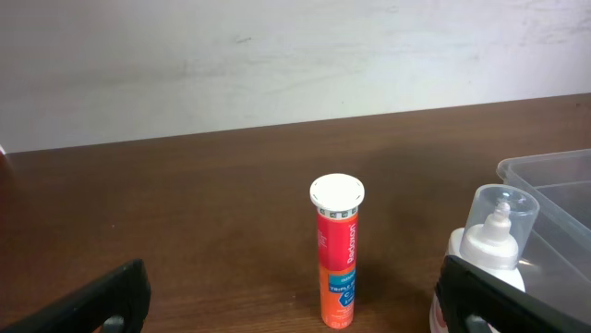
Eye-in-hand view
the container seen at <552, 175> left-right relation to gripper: Right
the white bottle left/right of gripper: Right
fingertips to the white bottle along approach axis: 3 inches
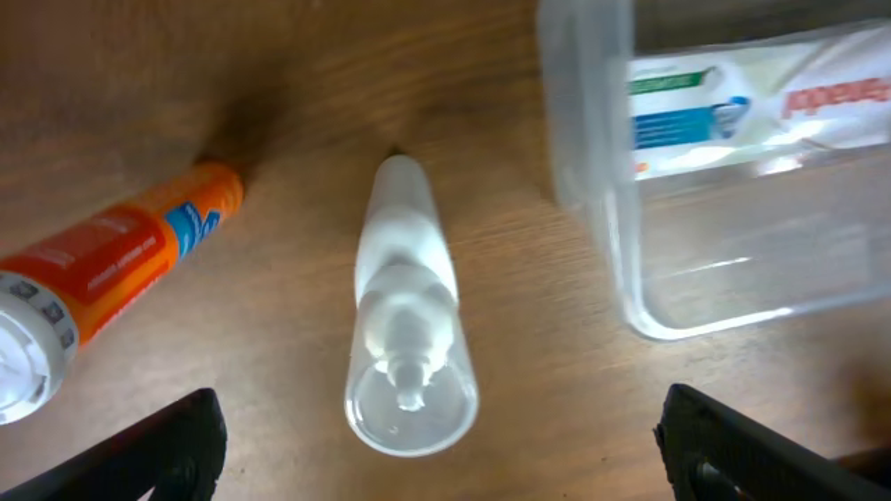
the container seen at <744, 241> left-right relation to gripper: Right
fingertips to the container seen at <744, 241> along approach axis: 6 inches
